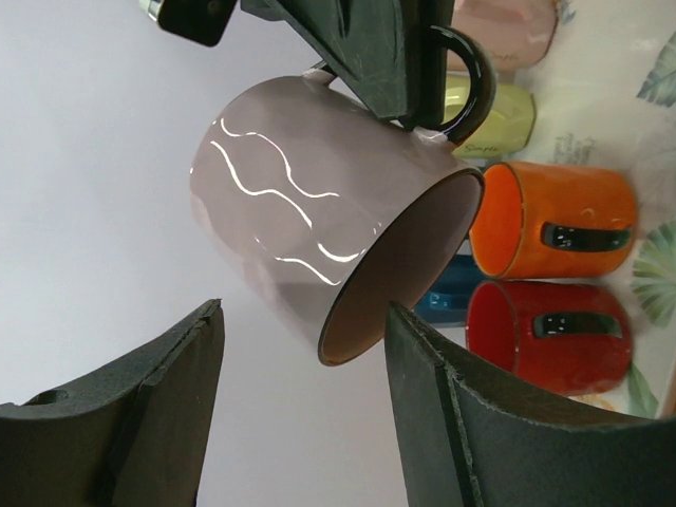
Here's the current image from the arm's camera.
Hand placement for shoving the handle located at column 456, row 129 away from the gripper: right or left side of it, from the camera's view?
Left
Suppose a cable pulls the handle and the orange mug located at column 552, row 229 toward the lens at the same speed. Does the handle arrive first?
Yes
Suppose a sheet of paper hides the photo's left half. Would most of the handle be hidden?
No
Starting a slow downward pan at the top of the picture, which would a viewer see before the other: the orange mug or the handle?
The handle
